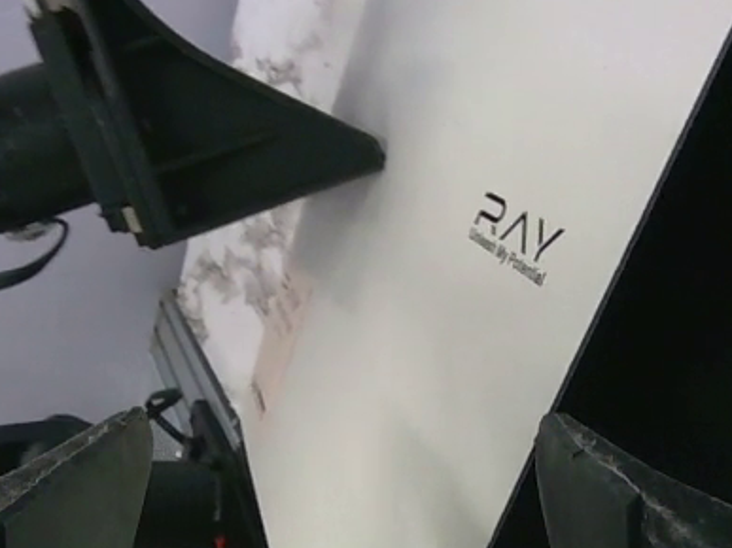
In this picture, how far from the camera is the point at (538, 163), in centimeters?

17.4 centimetres

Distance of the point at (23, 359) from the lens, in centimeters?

71.2 centimetres

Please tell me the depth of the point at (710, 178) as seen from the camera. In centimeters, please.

19.1 centimetres

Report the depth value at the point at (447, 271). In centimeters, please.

20.3 centimetres

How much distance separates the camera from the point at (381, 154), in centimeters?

26.5 centimetres

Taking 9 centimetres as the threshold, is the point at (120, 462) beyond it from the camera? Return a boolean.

True

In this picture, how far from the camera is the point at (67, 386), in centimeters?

73.8 centimetres

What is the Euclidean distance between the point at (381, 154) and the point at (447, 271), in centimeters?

7.6 centimetres

